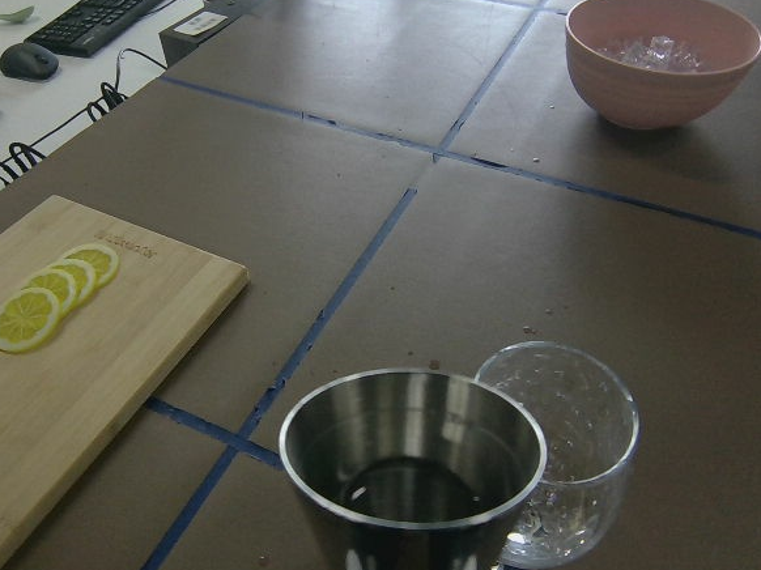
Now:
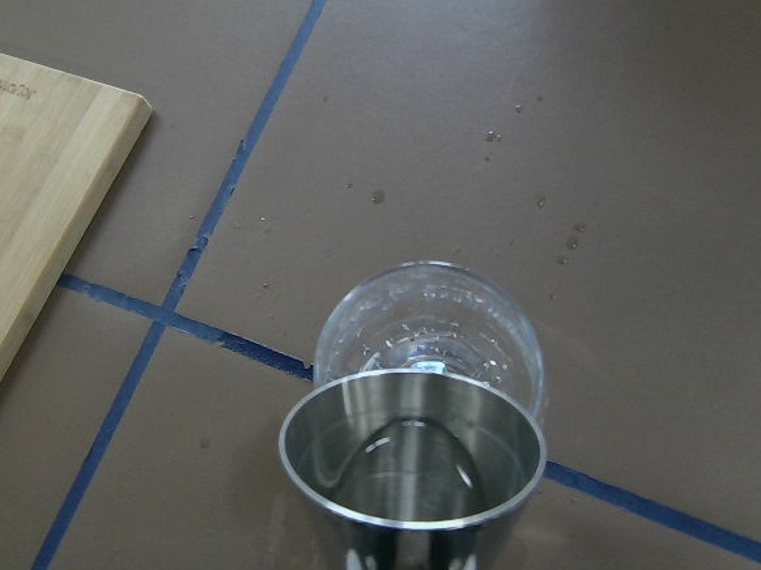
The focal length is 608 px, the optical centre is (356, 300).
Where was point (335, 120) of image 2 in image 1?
[400, 304]
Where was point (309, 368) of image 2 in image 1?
hidden
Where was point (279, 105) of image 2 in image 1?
[354, 288]
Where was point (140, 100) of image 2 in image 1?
[243, 269]
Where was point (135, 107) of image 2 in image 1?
[238, 274]
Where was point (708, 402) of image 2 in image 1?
[730, 563]
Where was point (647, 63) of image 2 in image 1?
[648, 292]
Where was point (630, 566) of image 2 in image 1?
out of view
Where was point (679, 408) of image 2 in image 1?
[705, 567]
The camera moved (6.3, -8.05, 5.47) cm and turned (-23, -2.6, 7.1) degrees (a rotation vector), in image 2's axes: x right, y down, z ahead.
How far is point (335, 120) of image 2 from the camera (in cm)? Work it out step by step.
Match in image 1: (400, 304)
Lens distortion: small
Without the rotation = (400, 304) rotated by (23, 2.6, -7.1) degrees = (417, 39)
Disparity in x = 417 - 335 = 82 px
Pixels from centre = 417 - 356 = 61 px
Depth = (focal length × move right - pixels from centre × move ahead) / disparity = (608 × 6.3 - 61 × 5.47) / 82 = (3830.4 - 333.67) / 82 = 3496.73 / 82 = 42.6 cm
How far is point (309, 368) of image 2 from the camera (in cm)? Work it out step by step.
Match in image 1: hidden, so can't triangulate
Depth by eye ≈ 37.7 cm
